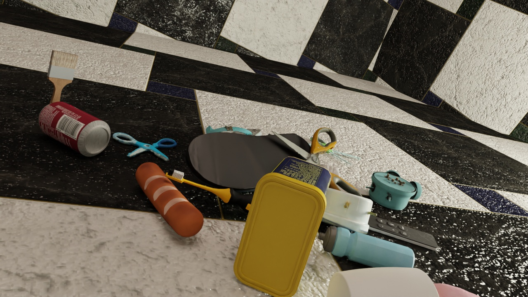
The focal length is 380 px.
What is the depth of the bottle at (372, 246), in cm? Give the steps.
Opposite edges: (318, 235), (414, 264)
Actual span across the line of sight ≈ 13.9 cm
Apparent span = √((414 − 318)² + (264 − 235)²) = 100 px
Depth = focal length × actual span / apparent span = 380 × 13.9 / 100 = 52.8 cm
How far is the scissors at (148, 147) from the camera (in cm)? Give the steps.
Opposite edges: (112, 136), (176, 144)
Actual span across the line of sight ≈ 12.3 cm
Apparent span = √((176 − 112)² + (144 − 136)²) = 64 px
Depth = focal length × actual span / apparent span = 380 × 12.3 / 64 = 73.0 cm
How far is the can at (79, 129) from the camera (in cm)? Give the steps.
Opposite edges: (40, 111), (107, 145)
Actual span across the line of sight ≈ 12.6 cm
Apparent span = √((107 − 40)² + (145 − 111)²) = 75 px
Depth = focal length × actual span / apparent span = 380 × 12.6 / 75 = 63.8 cm
